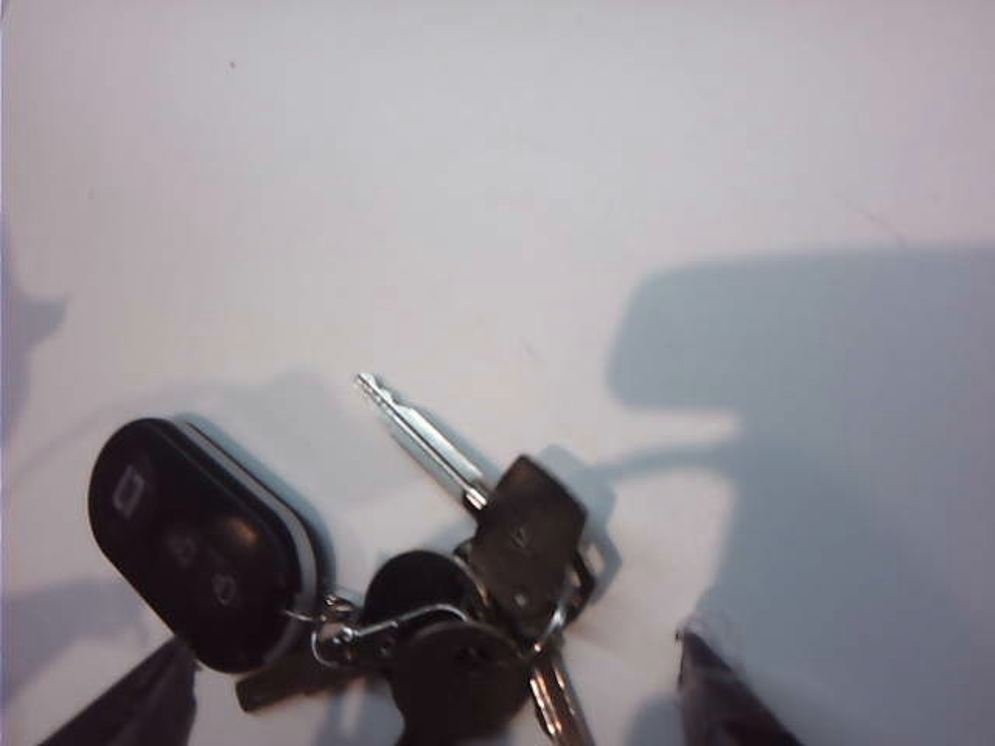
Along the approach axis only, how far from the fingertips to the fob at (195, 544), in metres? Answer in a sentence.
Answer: Only counting the approach direction, the fob at (195, 544) is forward of the fingertip plane by 0.045 m.
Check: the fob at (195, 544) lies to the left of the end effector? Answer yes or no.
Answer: Yes
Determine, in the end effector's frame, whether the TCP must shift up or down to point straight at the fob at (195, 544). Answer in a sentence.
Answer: In the gripper's own frame, pointing straight at the fob at (195, 544) requires the gripper to move down.
